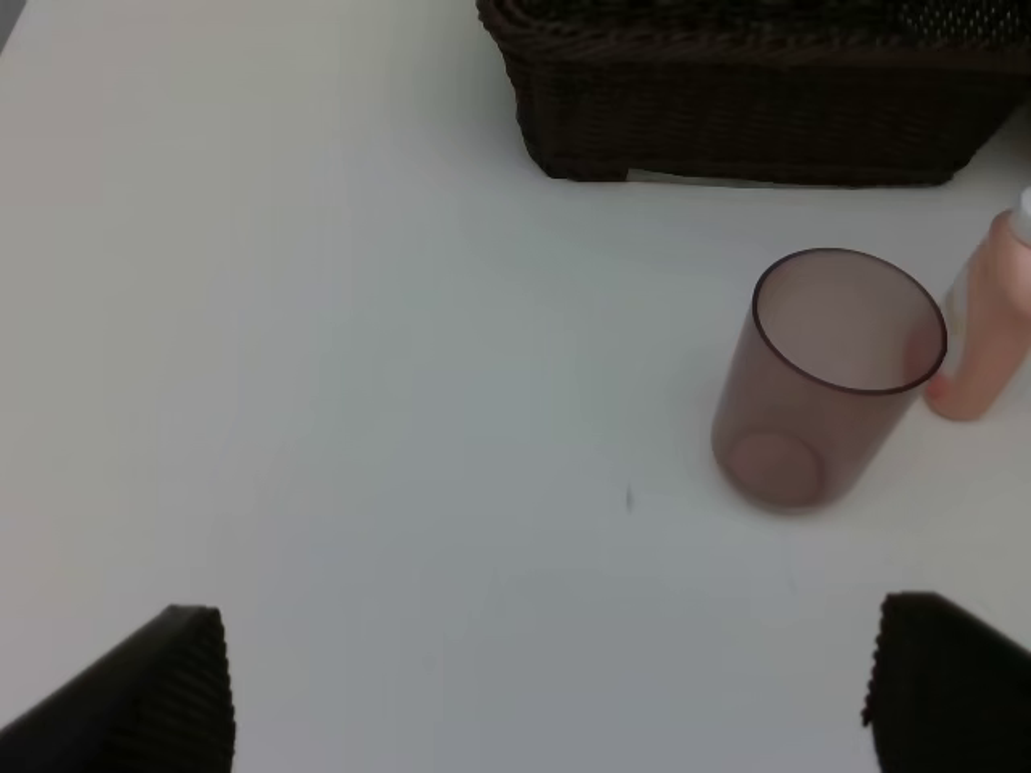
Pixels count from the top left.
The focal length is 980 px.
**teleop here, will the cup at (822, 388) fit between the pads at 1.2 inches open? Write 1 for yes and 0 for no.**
0

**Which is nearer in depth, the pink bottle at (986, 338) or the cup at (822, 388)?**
cup

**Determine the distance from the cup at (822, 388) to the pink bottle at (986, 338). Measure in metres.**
0.125

